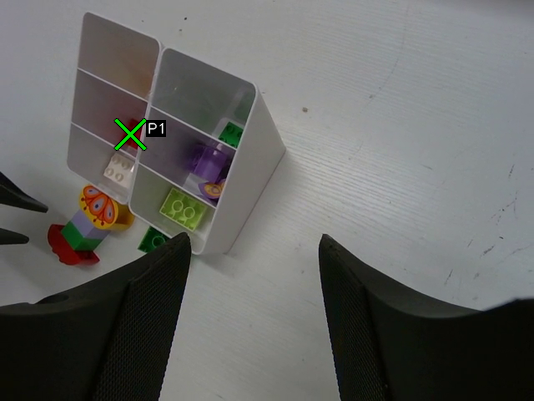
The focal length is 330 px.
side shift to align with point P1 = Left: 16.1 cm.
